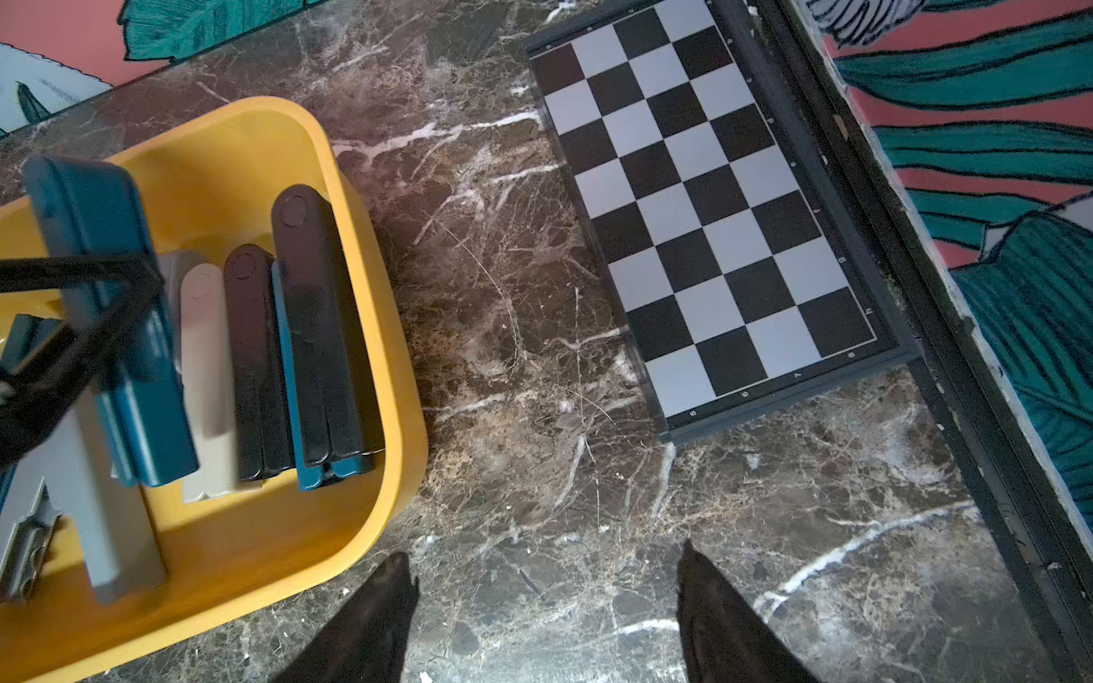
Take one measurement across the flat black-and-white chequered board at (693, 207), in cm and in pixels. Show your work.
Physical size: about 11.7 cm
Edges: (597, 247), (796, 166)
Apparent size = sqrt((796 - 597)^2 + (247 - 166)^2) = 215 px
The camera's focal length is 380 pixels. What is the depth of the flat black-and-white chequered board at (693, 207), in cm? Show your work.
Depth = focal length * physical size / apparent size = 380 * 11.7 / 215 = 20.7 cm
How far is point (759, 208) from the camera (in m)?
0.210
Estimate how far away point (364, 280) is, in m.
0.190
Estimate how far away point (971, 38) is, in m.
0.221
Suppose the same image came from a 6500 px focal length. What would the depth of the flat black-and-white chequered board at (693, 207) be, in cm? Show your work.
Depth = focal length * physical size / apparent size = 6500 * 11.7 / 215 = 353.7 cm
